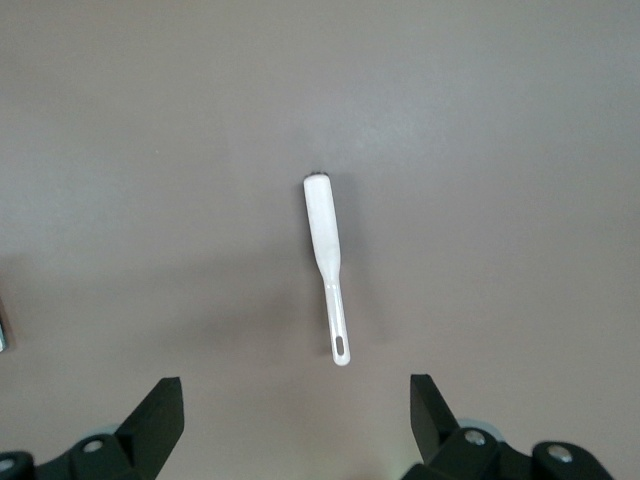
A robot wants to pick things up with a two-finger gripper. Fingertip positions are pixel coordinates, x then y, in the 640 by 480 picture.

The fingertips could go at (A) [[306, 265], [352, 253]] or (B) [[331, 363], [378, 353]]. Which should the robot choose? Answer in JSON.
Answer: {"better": "A", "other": "off_balance"}

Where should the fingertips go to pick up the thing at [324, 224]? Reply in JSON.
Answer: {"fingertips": [[312, 266], [346, 261]]}

